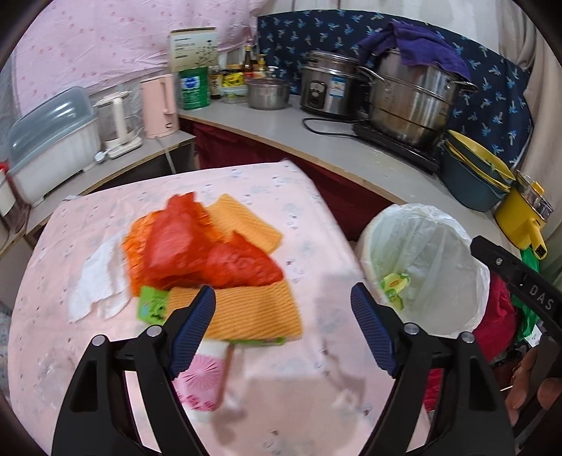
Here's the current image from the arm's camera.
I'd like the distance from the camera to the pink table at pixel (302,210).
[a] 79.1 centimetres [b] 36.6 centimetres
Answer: [b] 36.6 centimetres
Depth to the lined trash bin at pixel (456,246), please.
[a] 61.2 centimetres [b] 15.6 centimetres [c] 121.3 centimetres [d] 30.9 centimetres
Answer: [d] 30.9 centimetres
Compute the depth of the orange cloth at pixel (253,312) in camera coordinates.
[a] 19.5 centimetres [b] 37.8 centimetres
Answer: [a] 19.5 centimetres
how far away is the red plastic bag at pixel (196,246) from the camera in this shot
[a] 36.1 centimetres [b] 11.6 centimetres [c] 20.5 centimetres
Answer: [c] 20.5 centimetres
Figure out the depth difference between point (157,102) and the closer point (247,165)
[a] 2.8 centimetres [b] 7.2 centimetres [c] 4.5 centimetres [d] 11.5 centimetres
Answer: [d] 11.5 centimetres
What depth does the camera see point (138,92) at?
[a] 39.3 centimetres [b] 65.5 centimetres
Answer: [b] 65.5 centimetres
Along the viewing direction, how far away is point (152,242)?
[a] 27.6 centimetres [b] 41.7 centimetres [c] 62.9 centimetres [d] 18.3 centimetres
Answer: [d] 18.3 centimetres
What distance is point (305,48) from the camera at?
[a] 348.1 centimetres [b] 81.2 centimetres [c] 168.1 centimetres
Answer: [b] 81.2 centimetres
